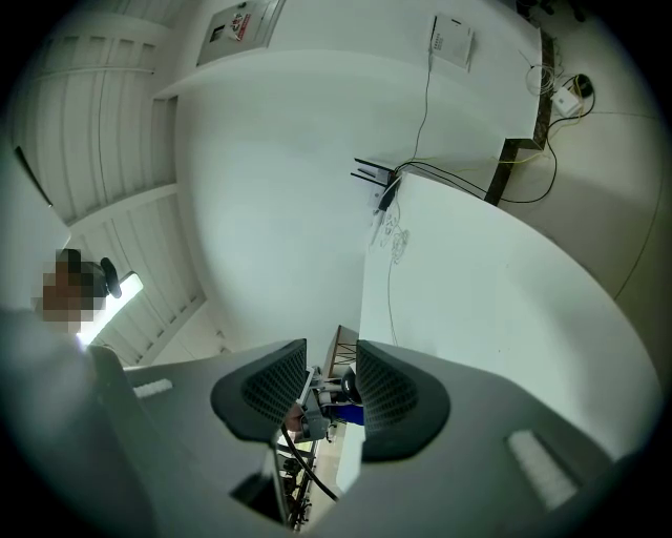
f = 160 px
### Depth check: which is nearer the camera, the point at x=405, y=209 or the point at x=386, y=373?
The closer one is the point at x=386, y=373.

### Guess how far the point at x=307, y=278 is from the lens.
It's about 52.5 inches away.

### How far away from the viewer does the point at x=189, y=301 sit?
Its depth is about 68.9 inches.

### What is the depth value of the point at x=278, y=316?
Depth: 66.9 inches.

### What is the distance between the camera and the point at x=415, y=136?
The depth is 25.8 inches.

